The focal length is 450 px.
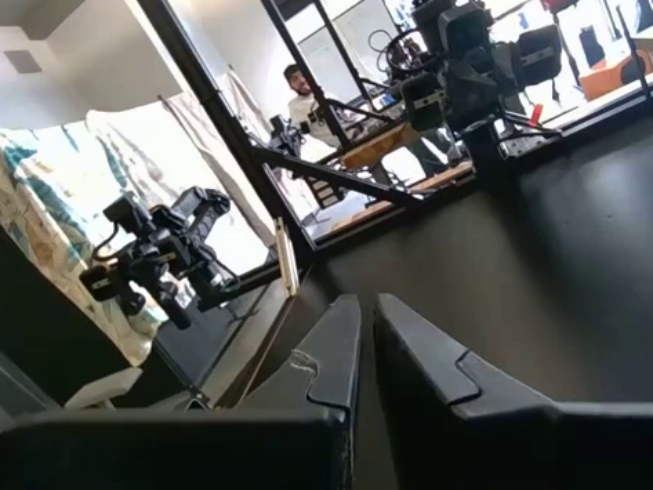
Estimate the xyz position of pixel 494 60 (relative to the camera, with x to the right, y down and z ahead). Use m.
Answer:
(0.198, -0.217, 0.521)

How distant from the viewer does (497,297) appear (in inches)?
17.12

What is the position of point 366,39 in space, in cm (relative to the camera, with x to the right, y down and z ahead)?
(28.5, -145.6, 316.0)

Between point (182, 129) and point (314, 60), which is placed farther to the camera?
point (182, 129)

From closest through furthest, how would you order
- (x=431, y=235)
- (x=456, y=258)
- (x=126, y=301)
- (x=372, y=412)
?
(x=372, y=412)
(x=456, y=258)
(x=431, y=235)
(x=126, y=301)

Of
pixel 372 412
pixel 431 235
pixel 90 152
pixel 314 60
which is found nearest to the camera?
pixel 372 412

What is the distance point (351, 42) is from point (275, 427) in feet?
11.256

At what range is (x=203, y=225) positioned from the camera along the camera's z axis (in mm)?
1030

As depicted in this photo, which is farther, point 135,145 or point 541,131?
point 135,145

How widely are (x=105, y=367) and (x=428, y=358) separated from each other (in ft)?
9.657

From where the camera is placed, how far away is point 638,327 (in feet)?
1.026

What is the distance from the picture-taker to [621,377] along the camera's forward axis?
28.6 cm

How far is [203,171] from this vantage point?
362.5cm

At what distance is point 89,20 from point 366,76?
8.118ft

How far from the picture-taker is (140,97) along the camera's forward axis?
3.790 m

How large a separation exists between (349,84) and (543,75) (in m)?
2.308

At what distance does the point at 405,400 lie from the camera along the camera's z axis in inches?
3.10

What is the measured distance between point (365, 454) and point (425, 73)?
433 millimetres

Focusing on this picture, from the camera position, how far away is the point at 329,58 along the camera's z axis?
107.67 inches

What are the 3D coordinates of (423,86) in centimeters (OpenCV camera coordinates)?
(11.9, -19.5, 54.8)

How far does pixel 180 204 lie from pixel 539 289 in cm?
79.9

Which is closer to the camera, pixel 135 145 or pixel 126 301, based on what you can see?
pixel 126 301

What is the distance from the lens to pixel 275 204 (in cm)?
82.5
